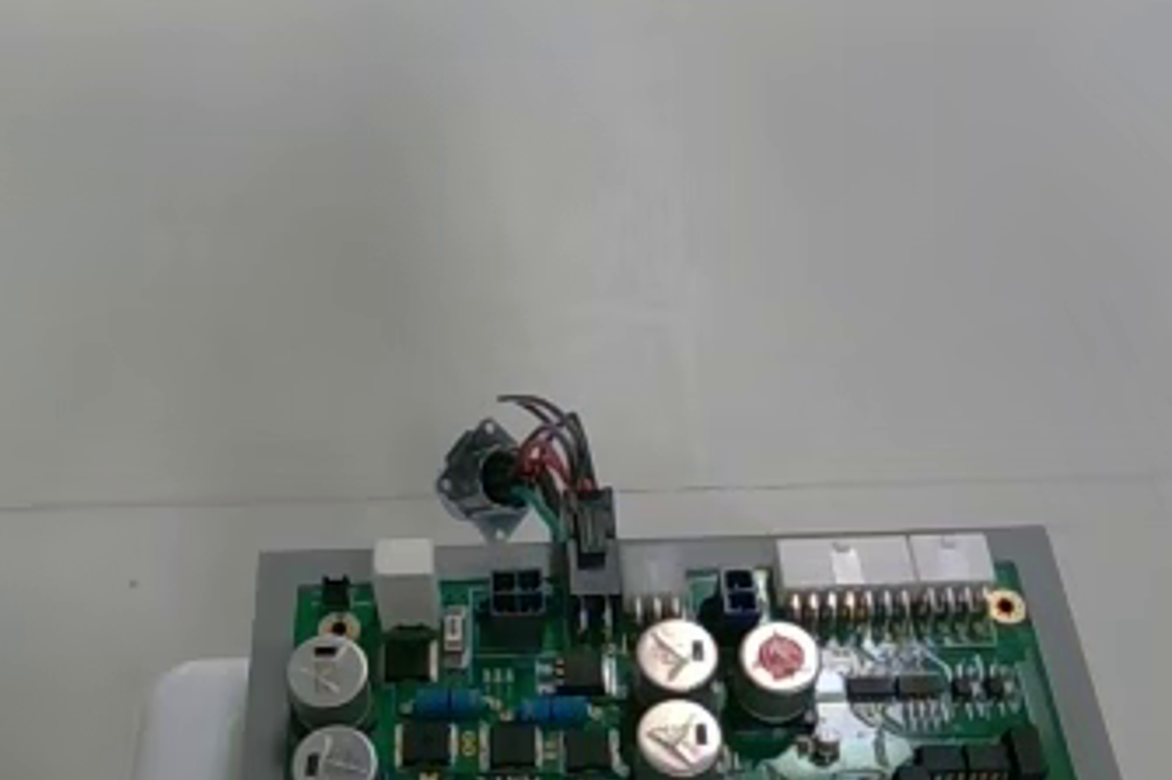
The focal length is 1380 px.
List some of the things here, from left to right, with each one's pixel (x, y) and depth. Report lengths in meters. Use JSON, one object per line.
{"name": "blue plastic part", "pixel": [432, 704], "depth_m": 0.307}
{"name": "blue plastic part", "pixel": [554, 708], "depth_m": 0.306}
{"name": "wire connector", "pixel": [592, 568], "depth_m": 0.314}
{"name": "blue plastic part", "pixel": [739, 592], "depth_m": 0.310}

